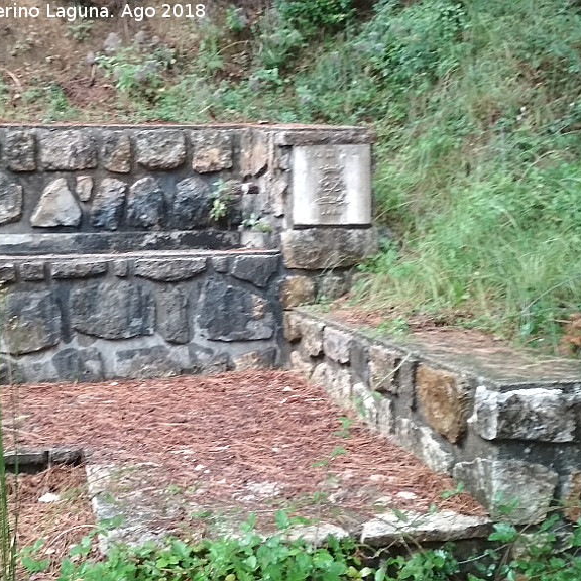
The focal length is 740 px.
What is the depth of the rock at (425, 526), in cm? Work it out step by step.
Edges: (359, 532), (492, 523)
Actual size ≈ 36.3 cm
Size in the image = √((492 − 359)² + (532 − 523)²) = 133 px
Distance from the camera = focal length × actual size / size in the image = 740 × 36.3 / 133 = 202.0 cm
